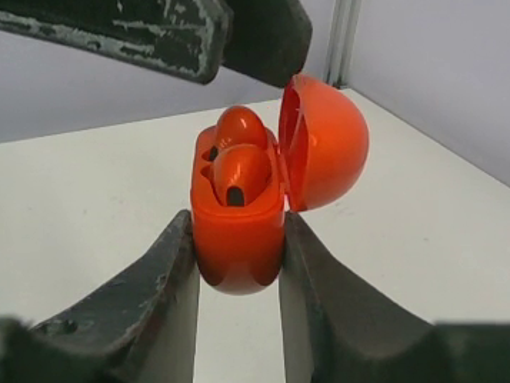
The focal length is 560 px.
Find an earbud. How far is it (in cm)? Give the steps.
Position in the image: (239, 172)
Opposite edges: (210, 175), (270, 175)
Span in pixels = 270 - 210 = 60 px
Physical span ≈ 1.3 cm
Depth = focal length * physical span / span in pixels = 560 * 1.3 / 60 = 12.1 cm
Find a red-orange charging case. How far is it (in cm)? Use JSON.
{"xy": [319, 155], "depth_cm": 11.1}
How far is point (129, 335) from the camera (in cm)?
7.0
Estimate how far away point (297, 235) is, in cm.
12.3
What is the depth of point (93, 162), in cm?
64.7
